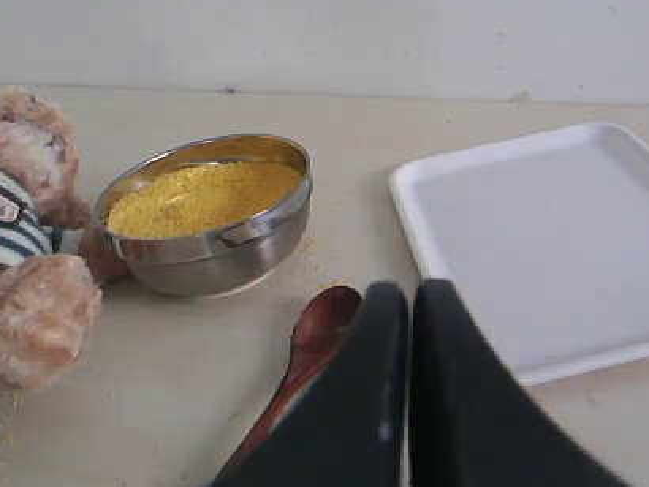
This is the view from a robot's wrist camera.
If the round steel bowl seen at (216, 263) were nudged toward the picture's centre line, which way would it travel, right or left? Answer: right
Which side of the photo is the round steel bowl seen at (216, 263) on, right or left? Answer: left
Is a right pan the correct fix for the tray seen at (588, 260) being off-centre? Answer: yes
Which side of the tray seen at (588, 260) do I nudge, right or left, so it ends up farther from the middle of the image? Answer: left
